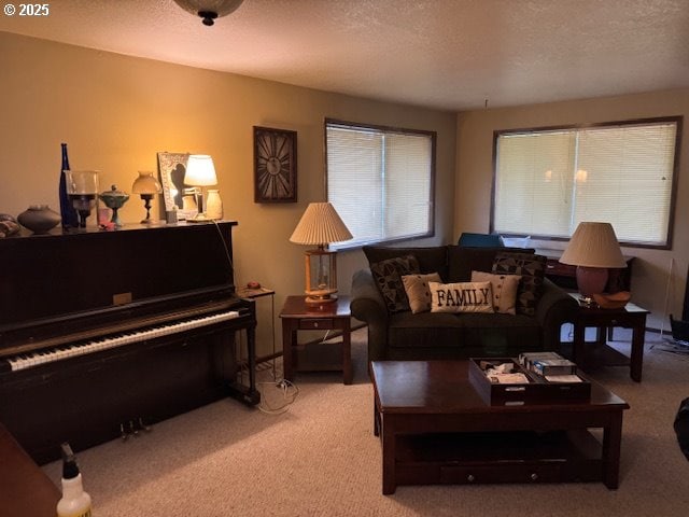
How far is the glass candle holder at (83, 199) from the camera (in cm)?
263.1
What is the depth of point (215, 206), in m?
3.252
